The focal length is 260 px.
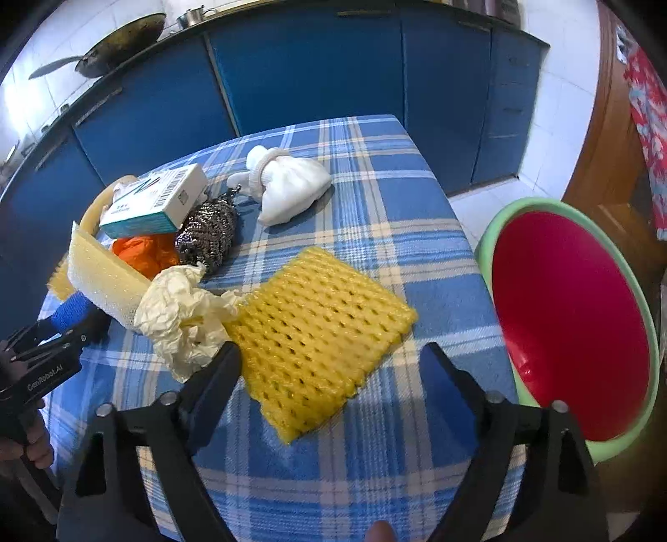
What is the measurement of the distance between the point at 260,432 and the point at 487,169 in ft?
4.01

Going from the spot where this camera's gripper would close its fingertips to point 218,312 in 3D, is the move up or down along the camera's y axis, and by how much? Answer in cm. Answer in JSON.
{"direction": "up", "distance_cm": 1.9}

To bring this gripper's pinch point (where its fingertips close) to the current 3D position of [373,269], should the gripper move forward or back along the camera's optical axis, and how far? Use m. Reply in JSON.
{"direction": "forward", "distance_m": 0.024}

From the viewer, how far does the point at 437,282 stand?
14.1 cm

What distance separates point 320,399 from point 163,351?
2.97 inches

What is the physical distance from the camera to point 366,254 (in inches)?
6.32

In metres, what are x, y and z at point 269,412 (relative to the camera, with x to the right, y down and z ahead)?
(-0.028, 0.062, 0.102)

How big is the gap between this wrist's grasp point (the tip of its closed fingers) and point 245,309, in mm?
51

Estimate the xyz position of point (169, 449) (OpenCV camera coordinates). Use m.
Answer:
(-0.042, 0.045, 0.045)

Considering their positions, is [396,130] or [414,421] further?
[396,130]

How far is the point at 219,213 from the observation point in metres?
0.16

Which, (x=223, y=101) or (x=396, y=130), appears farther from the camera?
(x=223, y=101)

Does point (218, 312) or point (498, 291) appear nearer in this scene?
point (218, 312)

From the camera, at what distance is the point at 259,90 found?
451 millimetres

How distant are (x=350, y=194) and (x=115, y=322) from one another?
0.751ft

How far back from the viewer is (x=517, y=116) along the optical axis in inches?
28.27

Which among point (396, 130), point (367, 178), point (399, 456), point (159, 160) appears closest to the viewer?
point (399, 456)

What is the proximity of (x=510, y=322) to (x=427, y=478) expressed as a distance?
1.092ft

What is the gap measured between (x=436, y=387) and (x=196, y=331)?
0.10 m

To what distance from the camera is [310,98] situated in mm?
508

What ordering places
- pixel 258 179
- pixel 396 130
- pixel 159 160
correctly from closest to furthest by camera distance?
pixel 258 179 → pixel 396 130 → pixel 159 160

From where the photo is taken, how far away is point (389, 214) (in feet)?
0.59

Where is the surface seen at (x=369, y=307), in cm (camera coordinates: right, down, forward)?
(1.8, 1.5, 12.3)

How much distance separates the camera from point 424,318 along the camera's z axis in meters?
0.13

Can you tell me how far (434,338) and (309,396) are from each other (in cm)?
6.9

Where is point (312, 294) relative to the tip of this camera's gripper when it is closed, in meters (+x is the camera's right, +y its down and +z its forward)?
(-0.011, -0.027, 0.002)

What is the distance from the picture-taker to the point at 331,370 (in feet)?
0.35
